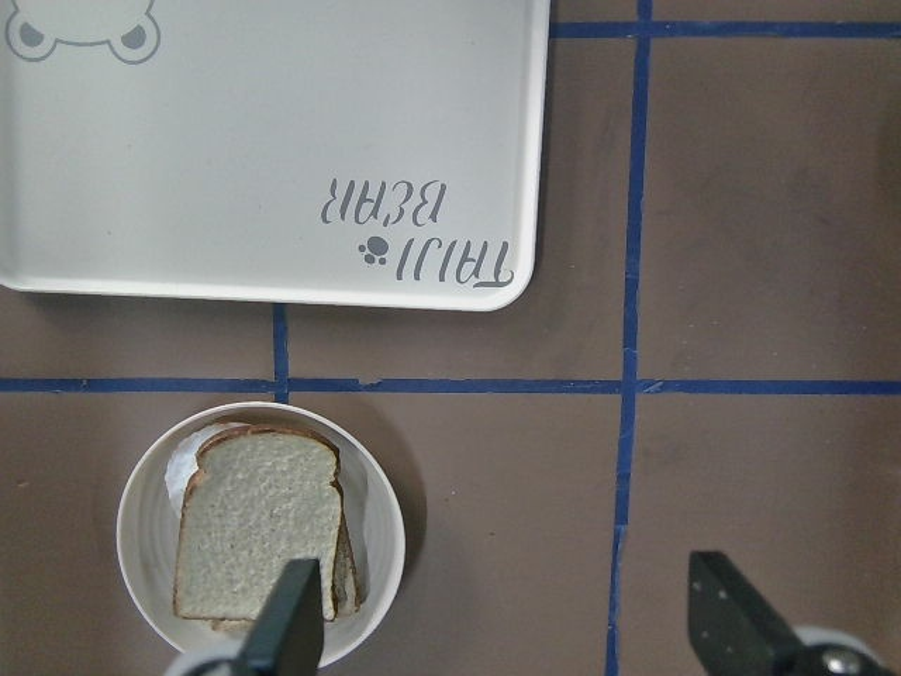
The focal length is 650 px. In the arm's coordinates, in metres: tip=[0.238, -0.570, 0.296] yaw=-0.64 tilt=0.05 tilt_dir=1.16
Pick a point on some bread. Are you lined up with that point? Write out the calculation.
Bread: pixel (263, 500)
Going straight down, the gripper lands at: (477, 395)
Error right in the picture ≈ -0.143 m
Error up in the picture ≈ -0.061 m
Picture right, in the arm's axes = (cos(yaw), sin(yaw)) = (cos(-0.64), sin(-0.64)) = (0.802, -0.597)
Picture up, in the arm's axes = (-sin(yaw), cos(yaw)) = (0.597, 0.802)
Move = error right × picture right + error up × picture up = -0.143 × (0.802, -0.597) + (-0.061) × (0.597, 0.802) = (-0.151, 0.036) m
New position = tip + move = (0.238, -0.570) + (-0.151, 0.036) = (0.087, -0.534) m
Distance to move = √((-0.151)² + 0.036²) = 0.155 m
Lined up (within 0.02 m)? 0.155 ≥ 0.02, so no
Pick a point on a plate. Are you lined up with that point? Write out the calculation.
Plate: pixel (148, 521)
Going straight down, the gripper lands at: (477, 395)
Error right in the picture ≈ -0.234 m
Error up in the picture ≈ -0.083 m
Picture right, in the arm's axes = (cos(yaw), sin(yaw)) = (cos(-0.64), sin(-0.64)) = (0.802, -0.597)
Picture up, in the arm's axes = (-sin(yaw), cos(yaw)) = (0.597, 0.802)
Move = error right × picture right + error up × picture up = -0.234 × (0.802, -0.597) + (-0.083) × (0.597, 0.802) = (-0.237, 0.073) m
New position = tip + move = (0.238, -0.570) + (-0.237, 0.073) = (0.001, -0.497) m
Distance to move = √((-0.237)² + 0.073²) = 0.248 m
Lined up (within 0.02 m)? 0.248 ≥ 0.02, so no
